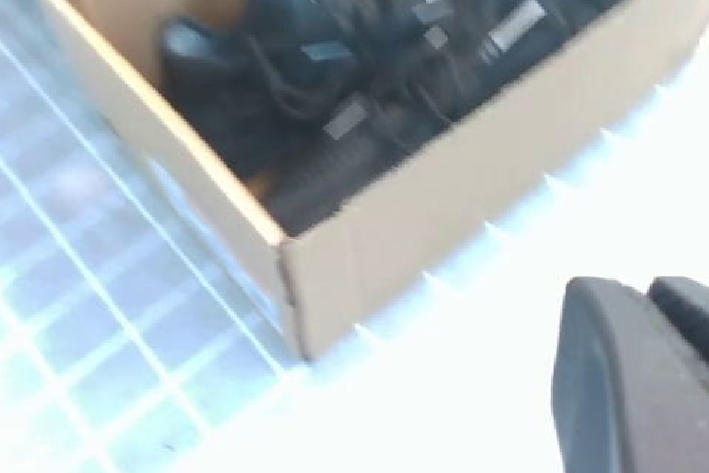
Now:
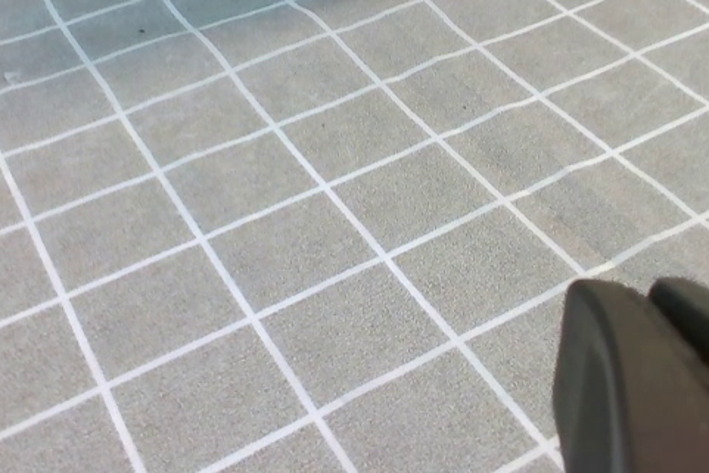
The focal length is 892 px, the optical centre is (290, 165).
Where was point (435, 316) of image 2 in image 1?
out of view
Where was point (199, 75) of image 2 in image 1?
out of view
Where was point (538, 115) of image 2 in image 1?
out of view
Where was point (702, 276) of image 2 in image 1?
out of view
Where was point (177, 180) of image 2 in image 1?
out of view
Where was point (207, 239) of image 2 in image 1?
out of view
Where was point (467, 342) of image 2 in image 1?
out of view
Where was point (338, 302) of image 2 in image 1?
out of view
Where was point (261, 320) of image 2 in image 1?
out of view
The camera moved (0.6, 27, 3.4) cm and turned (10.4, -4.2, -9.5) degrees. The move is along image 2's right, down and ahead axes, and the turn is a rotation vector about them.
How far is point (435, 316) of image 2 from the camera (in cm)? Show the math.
In image 1: out of view, so can't triangulate
Depth by eye: about 27.2 cm
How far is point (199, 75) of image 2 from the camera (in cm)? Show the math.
In image 1: out of view, so can't triangulate
Depth by eye: about 36.8 cm
